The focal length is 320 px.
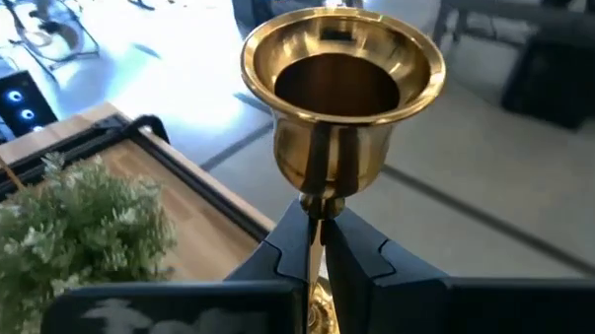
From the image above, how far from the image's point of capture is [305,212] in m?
0.095

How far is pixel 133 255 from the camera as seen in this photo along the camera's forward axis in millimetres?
300

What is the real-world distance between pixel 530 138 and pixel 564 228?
0.754m

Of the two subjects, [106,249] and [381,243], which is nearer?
[381,243]

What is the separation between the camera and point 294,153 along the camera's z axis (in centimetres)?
7.7

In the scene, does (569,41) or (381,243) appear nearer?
(381,243)

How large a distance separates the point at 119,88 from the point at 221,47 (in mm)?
1055

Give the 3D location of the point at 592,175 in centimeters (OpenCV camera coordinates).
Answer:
(169.2, 5.1, 186.1)

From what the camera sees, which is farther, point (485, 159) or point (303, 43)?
point (485, 159)

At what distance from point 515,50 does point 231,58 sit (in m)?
2.635

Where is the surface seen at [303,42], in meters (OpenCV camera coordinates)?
(0.002, -0.035, 0.091)

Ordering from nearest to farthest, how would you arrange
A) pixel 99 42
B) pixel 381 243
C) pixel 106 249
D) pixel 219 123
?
pixel 381 243, pixel 106 249, pixel 219 123, pixel 99 42

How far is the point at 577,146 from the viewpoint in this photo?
205.6 cm

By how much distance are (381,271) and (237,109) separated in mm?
2381

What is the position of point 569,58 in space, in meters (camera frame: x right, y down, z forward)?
(1.795, -0.716, 2.126)

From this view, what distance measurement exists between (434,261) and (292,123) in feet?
5.037

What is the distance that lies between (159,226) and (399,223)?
141.4cm

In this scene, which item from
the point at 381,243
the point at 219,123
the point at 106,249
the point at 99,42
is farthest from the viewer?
the point at 99,42

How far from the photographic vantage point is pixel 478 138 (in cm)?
209.0

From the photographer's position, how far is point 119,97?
2.567 meters

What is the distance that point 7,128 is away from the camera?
181.8cm

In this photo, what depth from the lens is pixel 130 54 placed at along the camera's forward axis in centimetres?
317.3

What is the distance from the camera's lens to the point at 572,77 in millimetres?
2168
